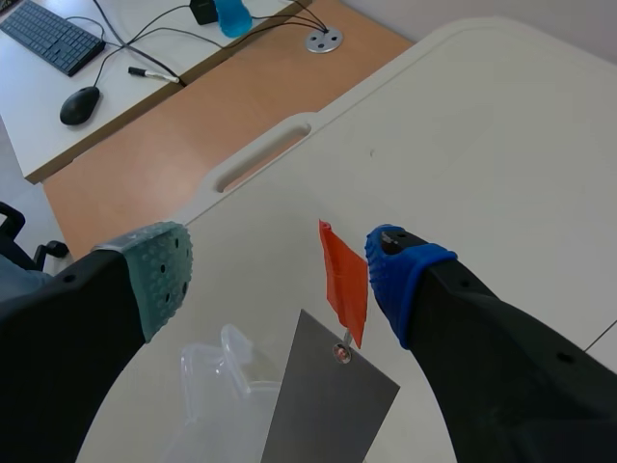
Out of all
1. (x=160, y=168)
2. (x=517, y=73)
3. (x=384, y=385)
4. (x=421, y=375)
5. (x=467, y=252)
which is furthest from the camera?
(x=160, y=168)

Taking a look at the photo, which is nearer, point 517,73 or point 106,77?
point 517,73

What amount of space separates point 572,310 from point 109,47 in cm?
99.9

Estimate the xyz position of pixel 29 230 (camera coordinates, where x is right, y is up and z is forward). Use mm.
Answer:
(-1234, -3, 1613)

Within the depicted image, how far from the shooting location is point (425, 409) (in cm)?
22.8

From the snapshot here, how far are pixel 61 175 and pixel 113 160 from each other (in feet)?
0.358

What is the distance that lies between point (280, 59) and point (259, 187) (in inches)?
19.77

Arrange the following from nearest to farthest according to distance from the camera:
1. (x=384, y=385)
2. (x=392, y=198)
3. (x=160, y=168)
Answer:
(x=384, y=385) < (x=392, y=198) < (x=160, y=168)

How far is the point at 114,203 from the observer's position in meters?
0.645

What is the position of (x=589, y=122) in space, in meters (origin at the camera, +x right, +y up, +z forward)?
(0.218, 0.085, 0.295)

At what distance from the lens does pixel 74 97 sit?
0.747 meters

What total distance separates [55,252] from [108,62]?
99.8cm

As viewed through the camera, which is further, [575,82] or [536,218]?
[575,82]

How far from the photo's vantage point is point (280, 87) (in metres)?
0.697

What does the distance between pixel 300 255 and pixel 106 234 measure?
464 millimetres

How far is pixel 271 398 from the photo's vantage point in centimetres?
24.7

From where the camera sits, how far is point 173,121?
0.710 m

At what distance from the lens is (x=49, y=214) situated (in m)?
1.633

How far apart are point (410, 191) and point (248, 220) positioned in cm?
13.4

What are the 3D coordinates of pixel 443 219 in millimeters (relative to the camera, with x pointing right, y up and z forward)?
(97, 7, 283)

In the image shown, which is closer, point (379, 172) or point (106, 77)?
point (379, 172)

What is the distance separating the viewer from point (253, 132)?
2.151 ft

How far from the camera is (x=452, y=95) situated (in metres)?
0.335
